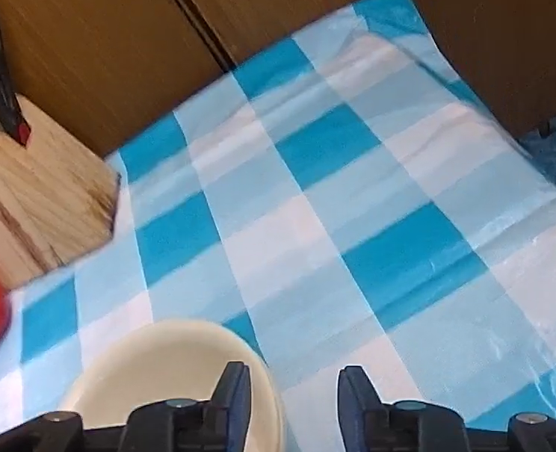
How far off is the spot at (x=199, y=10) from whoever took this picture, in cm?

40.3 centimetres

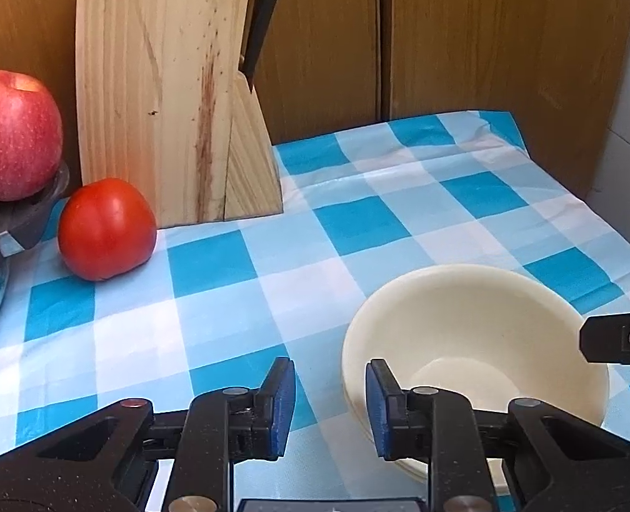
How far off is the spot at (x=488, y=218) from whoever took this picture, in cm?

34.3 centimetres

